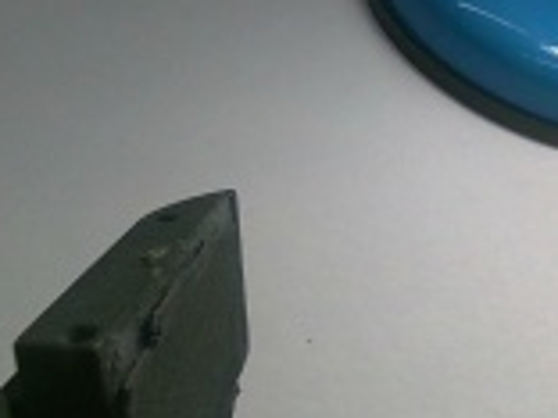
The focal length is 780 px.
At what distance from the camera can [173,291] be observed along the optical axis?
3.06 inches

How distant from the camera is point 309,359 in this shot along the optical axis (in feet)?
0.54

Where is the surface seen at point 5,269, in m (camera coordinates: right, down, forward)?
(-0.054, 0.013, 0.171)

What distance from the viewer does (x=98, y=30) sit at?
8.59 inches

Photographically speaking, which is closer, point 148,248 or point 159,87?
point 148,248

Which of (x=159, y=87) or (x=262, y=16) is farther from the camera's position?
(x=262, y=16)

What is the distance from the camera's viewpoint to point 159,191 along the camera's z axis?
0.617ft

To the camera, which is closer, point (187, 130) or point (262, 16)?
point (187, 130)

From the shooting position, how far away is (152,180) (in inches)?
7.46

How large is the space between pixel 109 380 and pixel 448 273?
12.7 cm

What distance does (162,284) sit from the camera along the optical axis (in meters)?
0.08

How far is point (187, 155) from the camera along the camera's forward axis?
0.642 feet

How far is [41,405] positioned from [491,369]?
0.12 metres

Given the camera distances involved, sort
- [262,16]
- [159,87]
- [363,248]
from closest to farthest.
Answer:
[363,248]
[159,87]
[262,16]

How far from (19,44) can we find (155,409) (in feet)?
0.52

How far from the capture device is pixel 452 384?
16.4 cm

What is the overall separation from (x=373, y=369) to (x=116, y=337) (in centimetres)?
10.4

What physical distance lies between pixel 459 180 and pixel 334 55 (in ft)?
0.18

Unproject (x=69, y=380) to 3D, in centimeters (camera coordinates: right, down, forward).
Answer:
(-1.7, 1.4, 6.8)

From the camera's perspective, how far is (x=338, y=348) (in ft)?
0.55

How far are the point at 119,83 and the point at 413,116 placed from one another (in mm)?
76

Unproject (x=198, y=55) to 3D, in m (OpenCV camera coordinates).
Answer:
(-0.020, -0.041, 0.218)

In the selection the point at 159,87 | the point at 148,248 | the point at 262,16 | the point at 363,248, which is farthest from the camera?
the point at 262,16
